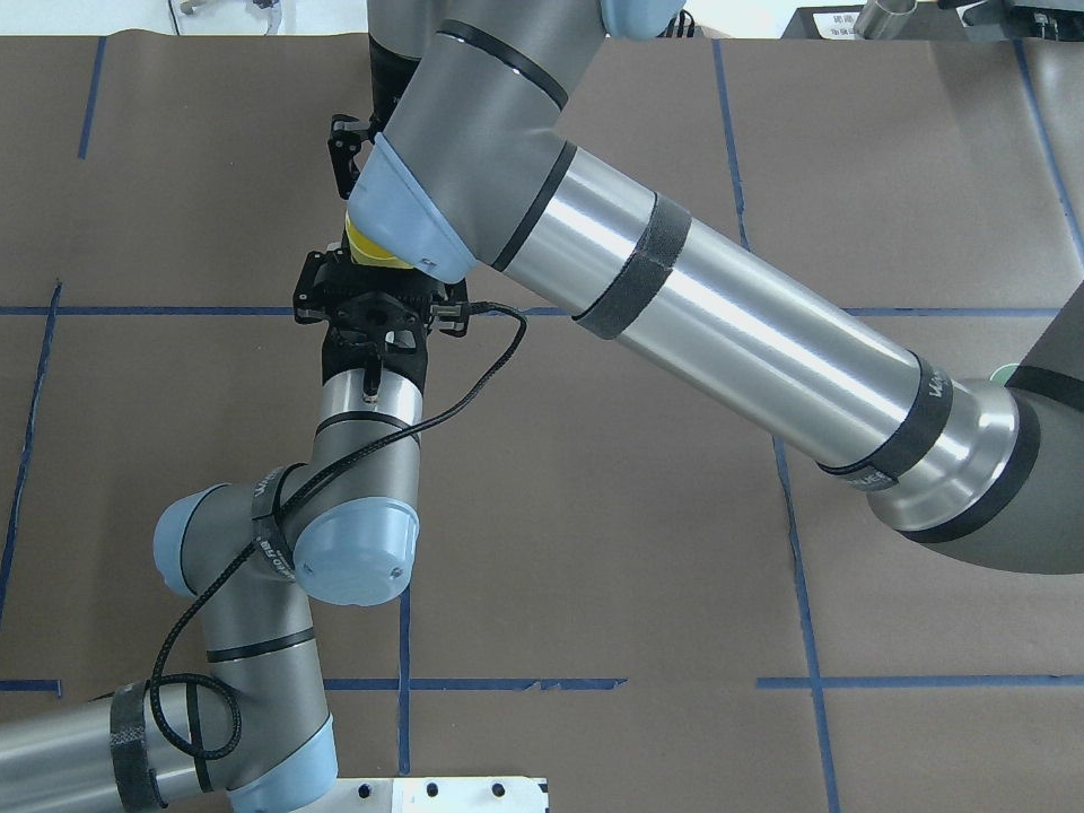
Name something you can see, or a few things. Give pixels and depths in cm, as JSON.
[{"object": "metal cup", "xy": [880, 20], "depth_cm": 107.7}]
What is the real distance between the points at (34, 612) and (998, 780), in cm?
93.0
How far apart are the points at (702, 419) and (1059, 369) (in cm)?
43.7
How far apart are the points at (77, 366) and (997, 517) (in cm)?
82.5
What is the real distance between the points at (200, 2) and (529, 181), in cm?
103.3
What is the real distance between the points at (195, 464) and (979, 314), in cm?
89.1
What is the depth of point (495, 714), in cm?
74.7
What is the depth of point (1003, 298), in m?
0.904
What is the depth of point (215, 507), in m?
0.547
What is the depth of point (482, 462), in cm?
83.3
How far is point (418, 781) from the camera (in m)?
0.714
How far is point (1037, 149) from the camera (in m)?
0.985
